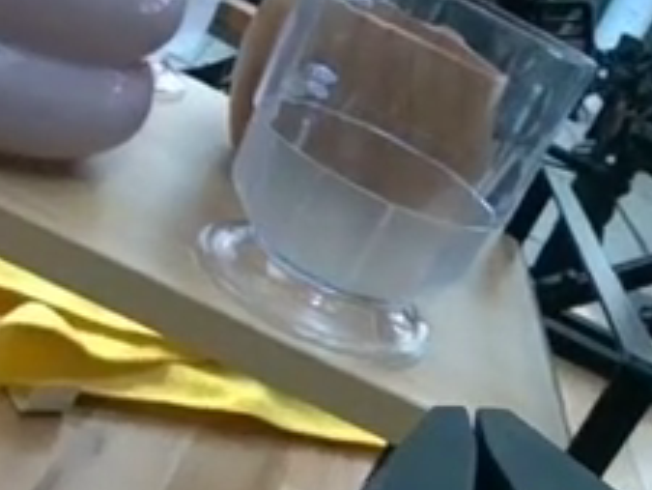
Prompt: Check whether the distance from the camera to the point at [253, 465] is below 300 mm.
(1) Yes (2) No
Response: 2

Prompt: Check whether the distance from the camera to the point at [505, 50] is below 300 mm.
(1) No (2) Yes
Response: 2

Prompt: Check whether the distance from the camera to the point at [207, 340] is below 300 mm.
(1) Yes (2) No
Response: 1

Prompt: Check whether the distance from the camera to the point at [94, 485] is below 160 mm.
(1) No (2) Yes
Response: 1

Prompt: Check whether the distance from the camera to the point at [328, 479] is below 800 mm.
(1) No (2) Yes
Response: 2

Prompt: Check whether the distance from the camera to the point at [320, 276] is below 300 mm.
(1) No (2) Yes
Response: 2

